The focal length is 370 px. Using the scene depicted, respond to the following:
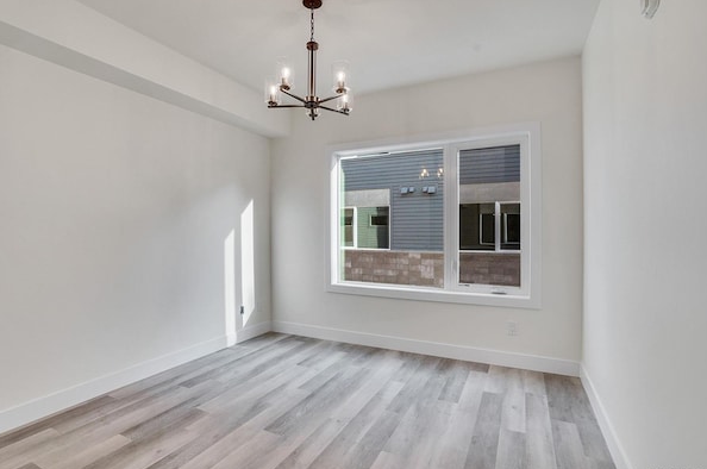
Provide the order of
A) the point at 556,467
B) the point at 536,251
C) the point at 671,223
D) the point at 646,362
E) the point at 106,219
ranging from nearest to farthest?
1. the point at 671,223
2. the point at 646,362
3. the point at 556,467
4. the point at 106,219
5. the point at 536,251

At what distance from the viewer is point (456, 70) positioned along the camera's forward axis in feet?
11.8

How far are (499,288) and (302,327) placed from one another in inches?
91.8

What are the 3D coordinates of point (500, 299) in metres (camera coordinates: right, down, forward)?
(1.40, 0.62, 3.59)

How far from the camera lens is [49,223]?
8.44 feet

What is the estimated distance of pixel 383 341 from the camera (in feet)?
13.5

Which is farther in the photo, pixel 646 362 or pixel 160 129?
pixel 160 129

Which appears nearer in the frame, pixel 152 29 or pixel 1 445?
pixel 1 445

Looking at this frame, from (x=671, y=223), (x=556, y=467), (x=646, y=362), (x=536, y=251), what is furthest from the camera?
(x=536, y=251)

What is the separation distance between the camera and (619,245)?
2075 millimetres

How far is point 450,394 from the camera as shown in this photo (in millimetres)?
2960

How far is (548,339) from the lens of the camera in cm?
342

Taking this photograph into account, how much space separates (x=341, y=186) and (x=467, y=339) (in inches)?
89.5

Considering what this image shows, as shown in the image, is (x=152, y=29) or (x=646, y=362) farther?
(x=152, y=29)

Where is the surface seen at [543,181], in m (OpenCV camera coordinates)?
(1.73, -0.48, 3.42)

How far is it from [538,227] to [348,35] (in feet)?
7.79

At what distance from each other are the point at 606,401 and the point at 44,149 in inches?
163

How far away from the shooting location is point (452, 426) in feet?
8.11

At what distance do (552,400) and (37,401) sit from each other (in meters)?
3.70

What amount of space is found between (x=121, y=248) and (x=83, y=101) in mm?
1178

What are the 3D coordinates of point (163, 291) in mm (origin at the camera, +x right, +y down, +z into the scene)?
(-1777, 529, 3404)

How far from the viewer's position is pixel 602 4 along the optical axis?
2464 mm

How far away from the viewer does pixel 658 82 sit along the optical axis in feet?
4.92
